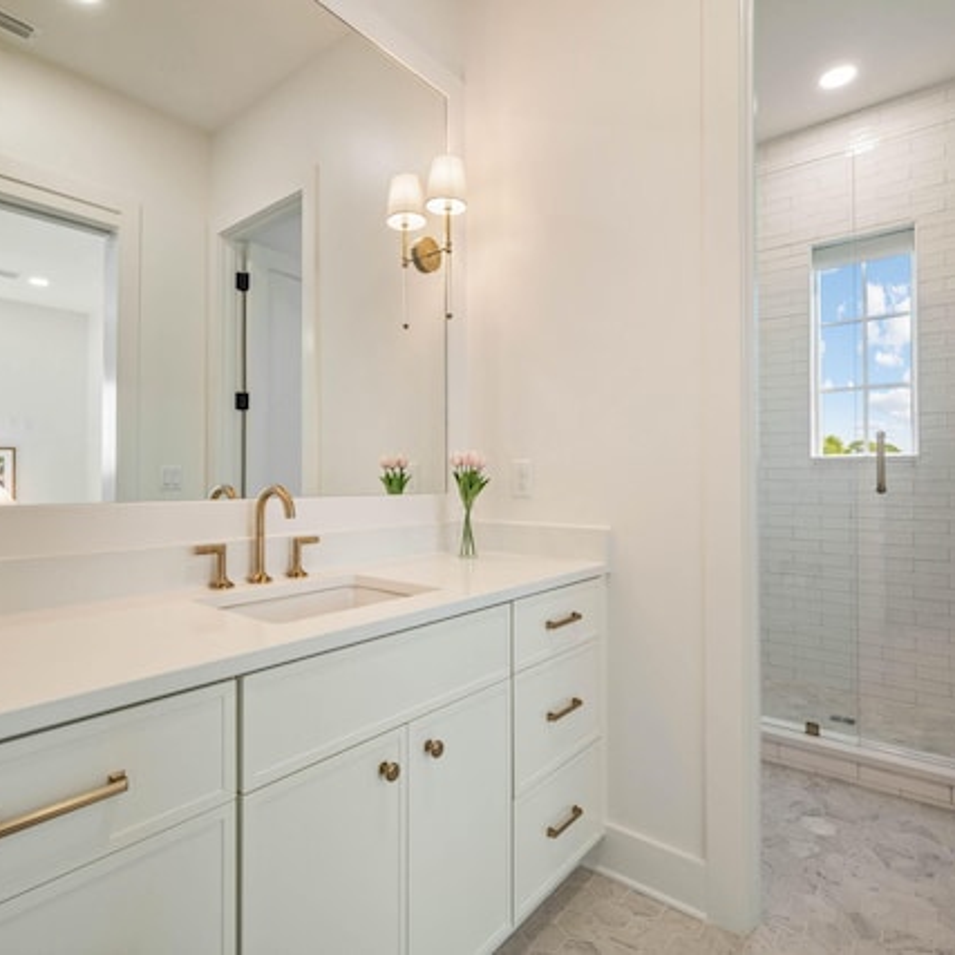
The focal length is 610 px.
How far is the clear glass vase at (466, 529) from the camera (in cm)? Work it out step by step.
Opposite edges: (467, 507), (467, 558)
True span ≈ 16.4 cm
Apparent span = 558 - 507 = 51 px
Distance = focal length * true span / apparent span = 610 * 16.4 / 51 = 196.2 cm
